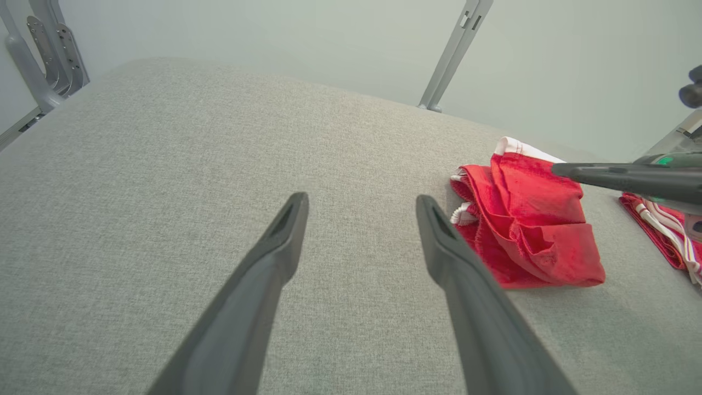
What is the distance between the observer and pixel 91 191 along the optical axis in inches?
8.50

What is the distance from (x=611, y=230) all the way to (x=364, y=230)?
1.239ft

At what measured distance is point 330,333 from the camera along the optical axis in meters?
0.196

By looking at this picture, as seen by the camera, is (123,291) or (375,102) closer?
(123,291)

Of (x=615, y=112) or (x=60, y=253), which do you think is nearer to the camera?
(x=60, y=253)

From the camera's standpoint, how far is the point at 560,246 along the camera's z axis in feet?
0.772

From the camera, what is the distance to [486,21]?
2.143ft

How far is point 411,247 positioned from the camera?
0.843 feet

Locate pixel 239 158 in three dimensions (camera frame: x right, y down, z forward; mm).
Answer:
(-116, -32, 277)

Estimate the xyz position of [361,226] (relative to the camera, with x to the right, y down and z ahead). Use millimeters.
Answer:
(10, 36, 258)

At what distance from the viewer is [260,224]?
0.767 feet

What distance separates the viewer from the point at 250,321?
0.062 meters

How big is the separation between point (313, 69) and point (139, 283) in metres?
0.650

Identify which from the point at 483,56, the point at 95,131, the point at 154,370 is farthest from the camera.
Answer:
the point at 483,56

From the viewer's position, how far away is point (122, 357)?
0.156 metres

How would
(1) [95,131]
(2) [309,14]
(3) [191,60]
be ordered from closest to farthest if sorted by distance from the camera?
(1) [95,131] → (3) [191,60] → (2) [309,14]

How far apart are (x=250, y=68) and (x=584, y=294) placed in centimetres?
53.1

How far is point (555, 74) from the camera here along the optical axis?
746 mm

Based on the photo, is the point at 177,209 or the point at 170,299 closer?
the point at 170,299

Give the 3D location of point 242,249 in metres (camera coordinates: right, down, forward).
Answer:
(-0.088, 0.049, 0.216)

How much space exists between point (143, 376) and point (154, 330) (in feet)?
0.086

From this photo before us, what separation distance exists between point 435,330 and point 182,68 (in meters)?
0.454

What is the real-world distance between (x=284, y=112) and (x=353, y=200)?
0.530ft
